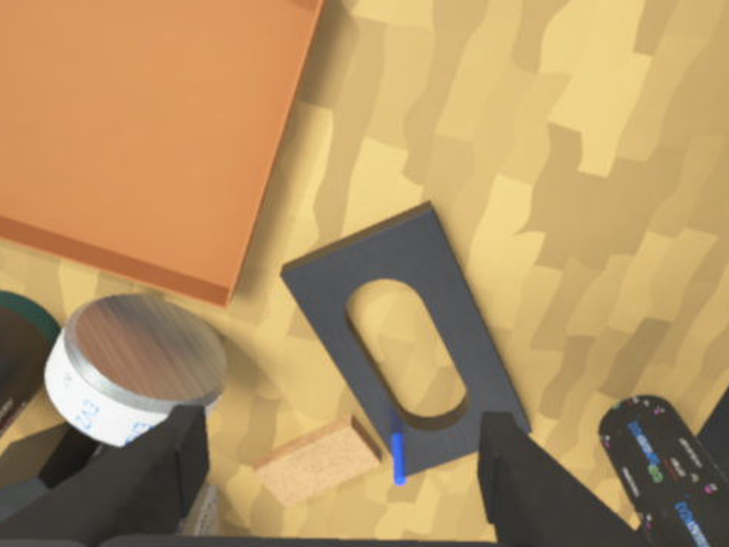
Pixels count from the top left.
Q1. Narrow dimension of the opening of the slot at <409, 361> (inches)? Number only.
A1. 2

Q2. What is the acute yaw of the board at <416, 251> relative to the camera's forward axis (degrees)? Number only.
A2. 27

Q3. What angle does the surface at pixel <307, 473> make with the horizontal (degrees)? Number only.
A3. 0

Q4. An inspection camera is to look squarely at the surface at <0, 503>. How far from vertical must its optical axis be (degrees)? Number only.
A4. 0

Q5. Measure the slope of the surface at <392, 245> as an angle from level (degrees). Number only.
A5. 0

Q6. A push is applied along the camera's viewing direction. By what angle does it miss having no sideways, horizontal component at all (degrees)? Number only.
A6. 27

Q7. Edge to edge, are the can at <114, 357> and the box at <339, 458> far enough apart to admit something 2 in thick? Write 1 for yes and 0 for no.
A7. 1

